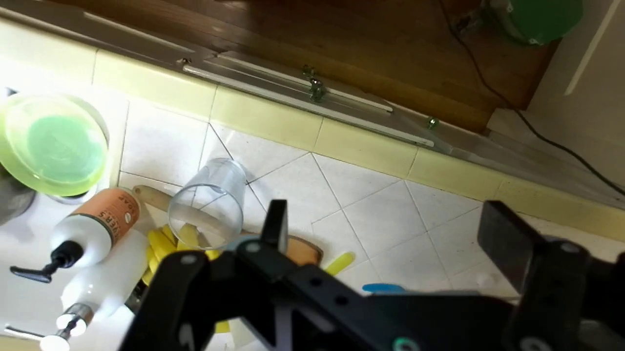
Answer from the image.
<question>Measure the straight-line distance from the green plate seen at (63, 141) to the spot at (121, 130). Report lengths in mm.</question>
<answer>Somewhere around 203 millimeters.</answer>
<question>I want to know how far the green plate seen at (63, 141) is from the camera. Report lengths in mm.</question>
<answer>627 millimeters or so.</answer>
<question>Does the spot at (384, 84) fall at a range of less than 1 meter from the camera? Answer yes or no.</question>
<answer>no</answer>
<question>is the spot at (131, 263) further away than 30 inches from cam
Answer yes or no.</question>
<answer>no</answer>
